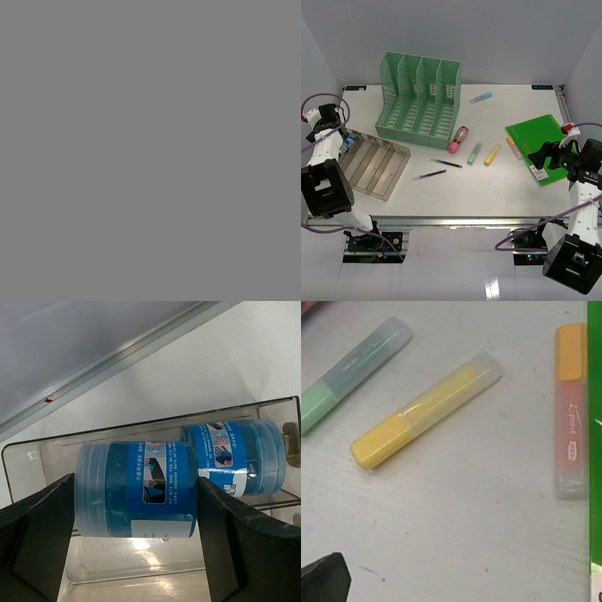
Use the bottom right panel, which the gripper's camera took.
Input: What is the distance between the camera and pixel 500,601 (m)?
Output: 0.292 meters
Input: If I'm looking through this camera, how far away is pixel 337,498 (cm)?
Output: 36.1 centimeters
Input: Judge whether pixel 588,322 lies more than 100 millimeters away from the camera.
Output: yes
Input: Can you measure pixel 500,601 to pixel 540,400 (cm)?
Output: 13.5 centimeters
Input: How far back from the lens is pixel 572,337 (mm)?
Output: 321 millimeters
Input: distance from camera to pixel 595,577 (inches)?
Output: 10.4 inches
